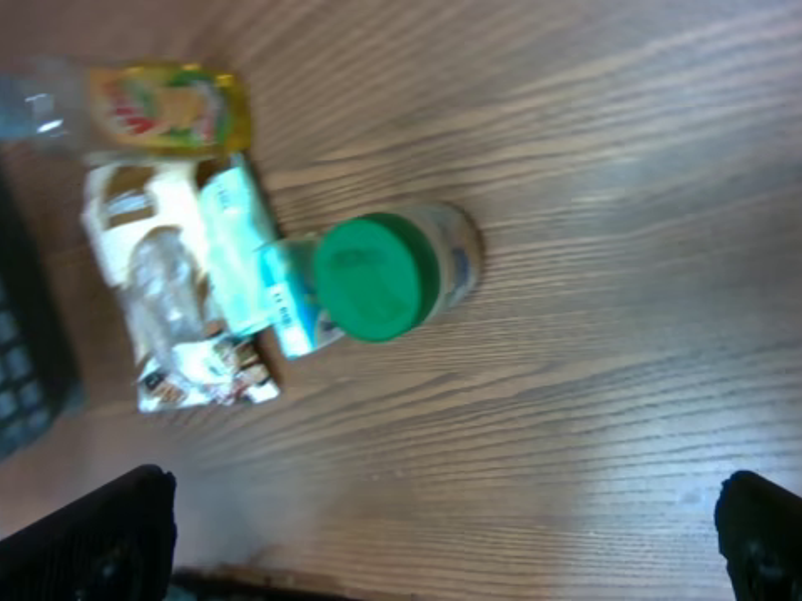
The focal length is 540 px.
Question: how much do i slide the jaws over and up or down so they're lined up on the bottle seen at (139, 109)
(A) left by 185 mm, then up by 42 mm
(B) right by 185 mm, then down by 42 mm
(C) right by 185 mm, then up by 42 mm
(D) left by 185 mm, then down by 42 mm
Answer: A

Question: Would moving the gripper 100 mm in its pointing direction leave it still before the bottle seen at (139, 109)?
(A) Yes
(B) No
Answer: A

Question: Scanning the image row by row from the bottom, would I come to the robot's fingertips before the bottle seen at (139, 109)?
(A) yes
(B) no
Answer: A

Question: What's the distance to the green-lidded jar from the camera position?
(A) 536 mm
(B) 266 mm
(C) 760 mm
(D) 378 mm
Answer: B

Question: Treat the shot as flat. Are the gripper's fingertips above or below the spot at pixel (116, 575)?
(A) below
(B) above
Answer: B

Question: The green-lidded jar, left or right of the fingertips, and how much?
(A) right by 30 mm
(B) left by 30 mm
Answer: B

